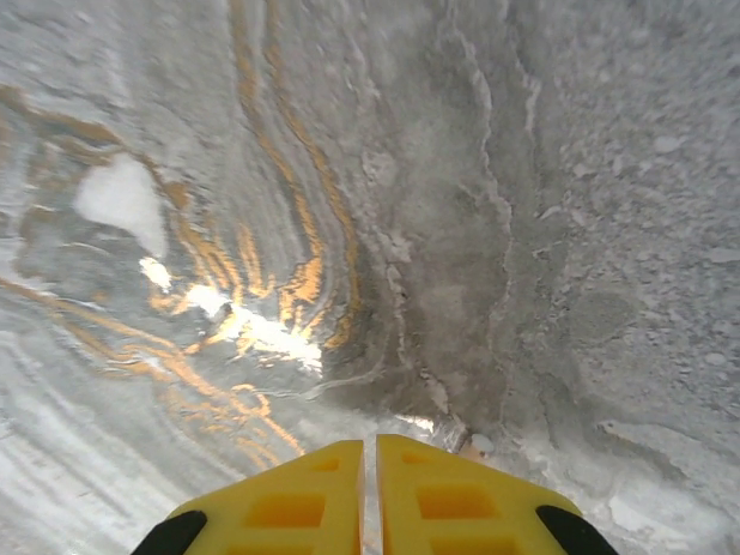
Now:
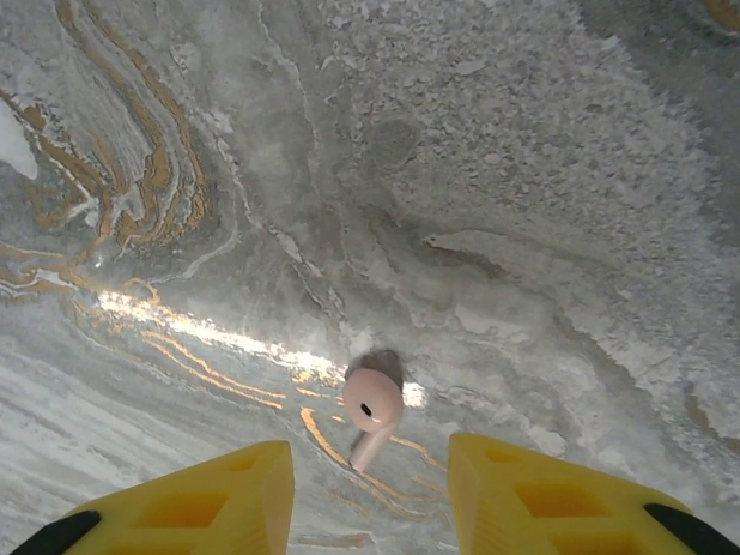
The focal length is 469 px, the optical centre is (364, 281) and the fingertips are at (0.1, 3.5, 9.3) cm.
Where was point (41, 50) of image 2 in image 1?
[205, 124]
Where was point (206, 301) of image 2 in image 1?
[322, 426]
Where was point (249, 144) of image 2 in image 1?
[426, 279]
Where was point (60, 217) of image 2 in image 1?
[178, 303]
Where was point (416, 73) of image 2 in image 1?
[656, 248]
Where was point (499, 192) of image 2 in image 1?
[710, 395]
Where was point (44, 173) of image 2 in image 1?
[172, 254]
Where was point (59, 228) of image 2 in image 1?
[173, 314]
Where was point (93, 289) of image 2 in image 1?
[197, 384]
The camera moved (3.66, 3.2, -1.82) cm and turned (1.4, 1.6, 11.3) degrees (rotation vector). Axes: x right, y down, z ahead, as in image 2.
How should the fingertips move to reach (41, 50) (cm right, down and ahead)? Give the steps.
Same point in image 1: (205, 124)
Lens distortion: small
Corrected for the turn = (205, 124) rotated by (-1.4, -1.6, -11.3) degrees = (165, 170)
Disparity in x = 165 − 41 = 124 px
Pixels from centre = 165 − 364 = -199 px
Depth = (focal length × move right − pixels from centre × move ahead) ÷ disparity = (469 × 3.66 − (-199) × (-1.82)) ÷ 124 = (1716.54 − 362.18) ÷ 124 = 1354.36 ÷ 124 = 10.9 cm
Right of the camera = (x − centre x) × depth ÷ focal length = (41 − 364) × 10.9 ÷ 469 = -7.5 cm
Down from the camera = (y − centre y) × depth ÷ focal length = (50 − 281) × 10.9 ÷ 469 = -5.4 cm
Offset = (right, down, depth) − fingertips = (-7.5, -5.4, 10.9) − (0.1, 3.5, 9.3) = (-7.6, -8.9, 1.6) cm
Between the fingers? no
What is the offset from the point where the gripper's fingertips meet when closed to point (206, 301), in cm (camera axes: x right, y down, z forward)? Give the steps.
Same point in image 1: (322, 426)
Lens distortion: small
Corrected for the turn = (322, 426) rotated by (-1.4, -1.6, -11.3) degrees = (339, 446)
Disparity in y = 446 − 301 = 145 px
Pixels from centre = 446 − 281 = 165 px
Depth = (focal length × move down − pixels from centre × move ahead) ÷ disparity = (469 × 3.2 − 165 × (-1.82)) ÷ 145 = (1500.8 − (-300.3)) ÷ 145 = 1801.1 ÷ 145 = 12.4 cm
Right of the camera = (x − centre x) × depth ÷ focal length = (206 − 364) × 12.4 ÷ 469 = -4.2 cm
Down from the camera = (y − centre y) × depth ÷ focal length = (301 − 281) × 12.4 ÷ 469 = 0.5 cm
Offset = (right, down, depth) − fingertips = (-4.2, 0.5, 12.4) − (0.1, 3.5, 9.3) = (-4.3, -3.0, 3.1) cm
Between the fingers? no
